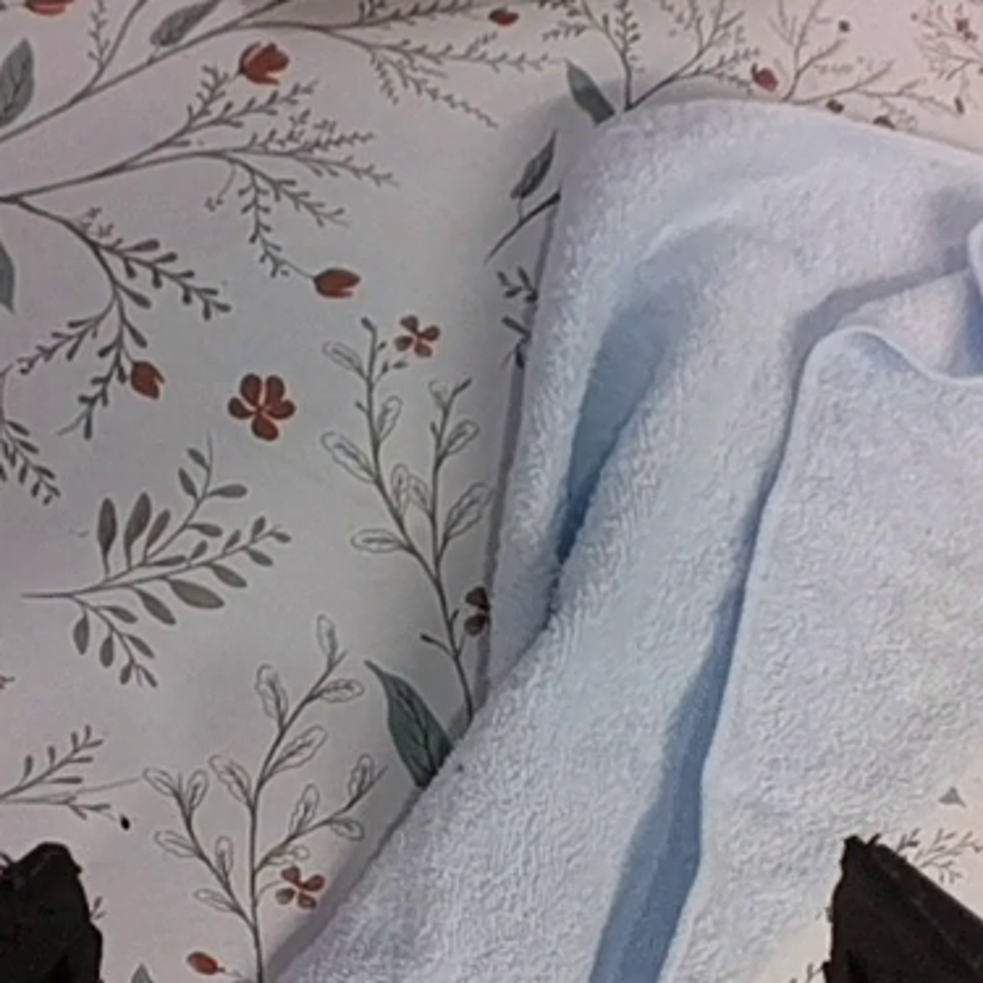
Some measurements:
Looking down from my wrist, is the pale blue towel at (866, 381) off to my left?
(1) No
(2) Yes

1

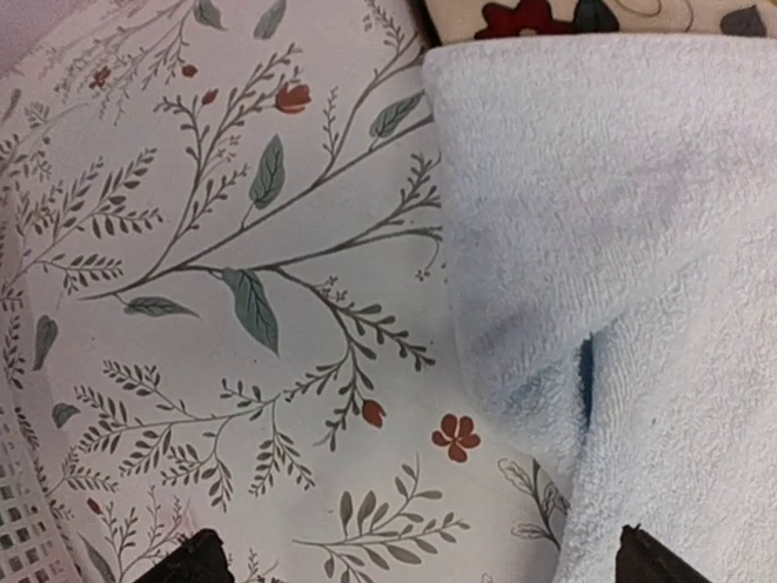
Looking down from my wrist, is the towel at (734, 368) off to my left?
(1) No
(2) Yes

1

